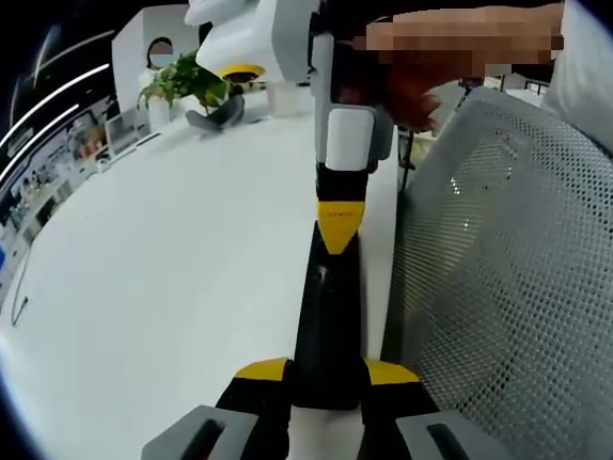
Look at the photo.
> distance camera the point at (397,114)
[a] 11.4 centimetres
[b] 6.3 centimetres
a
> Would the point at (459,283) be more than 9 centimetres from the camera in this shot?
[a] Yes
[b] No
a
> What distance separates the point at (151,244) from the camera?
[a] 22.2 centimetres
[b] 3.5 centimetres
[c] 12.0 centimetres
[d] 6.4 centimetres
a
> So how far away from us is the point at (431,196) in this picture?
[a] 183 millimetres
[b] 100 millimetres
a
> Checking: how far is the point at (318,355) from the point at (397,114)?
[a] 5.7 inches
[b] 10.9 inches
a
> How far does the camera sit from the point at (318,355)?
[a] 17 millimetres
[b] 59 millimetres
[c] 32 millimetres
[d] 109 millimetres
d
